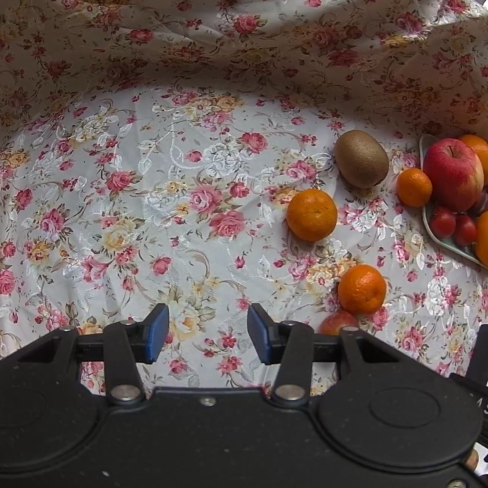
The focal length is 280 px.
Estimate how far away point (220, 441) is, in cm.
4.6
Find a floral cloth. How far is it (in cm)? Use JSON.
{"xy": [103, 160], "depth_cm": 25.8}
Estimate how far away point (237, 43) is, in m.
0.22
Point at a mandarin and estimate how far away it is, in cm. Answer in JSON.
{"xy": [361, 288], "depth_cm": 19.3}
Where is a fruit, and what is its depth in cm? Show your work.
Pixel: (311, 217)
Endpoints: (299, 192), (324, 238)
Size in pixels = √((324 − 299)² + (238 − 192)²) = 52 px
Physical size ≈ 4.2 cm
Depth = focal length × physical size / size in pixels = 280 × 4.2 / 52 = 22.6 cm
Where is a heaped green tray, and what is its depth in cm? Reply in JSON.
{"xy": [426, 139], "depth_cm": 25.5}
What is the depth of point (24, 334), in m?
0.21
